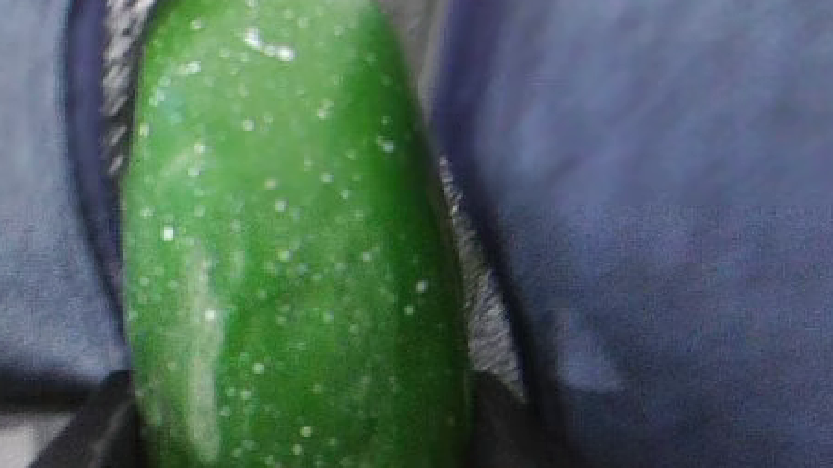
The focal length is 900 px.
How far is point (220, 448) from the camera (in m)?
0.088
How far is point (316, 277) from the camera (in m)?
0.089
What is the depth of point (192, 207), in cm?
9.0
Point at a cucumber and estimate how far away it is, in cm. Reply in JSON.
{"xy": [293, 304], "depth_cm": 8.8}
